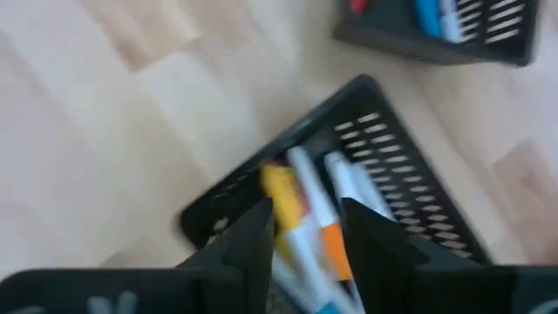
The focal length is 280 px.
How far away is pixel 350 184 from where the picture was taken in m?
0.165

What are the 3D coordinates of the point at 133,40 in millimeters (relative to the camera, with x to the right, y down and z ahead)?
(-85, -69, 163)

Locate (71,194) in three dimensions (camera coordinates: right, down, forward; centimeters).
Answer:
(-11.8, 2.0, 15.8)

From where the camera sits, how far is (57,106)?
15.7 centimetres

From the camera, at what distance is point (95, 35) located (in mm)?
160

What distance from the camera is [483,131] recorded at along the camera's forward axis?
209 mm

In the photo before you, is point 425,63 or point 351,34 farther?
point 425,63

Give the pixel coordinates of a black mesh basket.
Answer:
(397, 157)

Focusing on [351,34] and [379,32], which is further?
[351,34]

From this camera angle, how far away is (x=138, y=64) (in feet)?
0.538

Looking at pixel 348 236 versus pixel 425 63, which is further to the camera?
pixel 425 63

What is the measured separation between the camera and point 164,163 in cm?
16.7

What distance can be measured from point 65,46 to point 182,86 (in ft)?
0.217

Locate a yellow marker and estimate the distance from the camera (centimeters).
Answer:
(281, 196), 14.5 centimeters

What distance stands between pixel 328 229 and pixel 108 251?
12.7 centimetres

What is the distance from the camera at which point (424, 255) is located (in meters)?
0.062

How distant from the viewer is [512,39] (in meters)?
0.163

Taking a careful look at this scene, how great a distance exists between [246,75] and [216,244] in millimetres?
129

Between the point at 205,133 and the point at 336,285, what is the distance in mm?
119
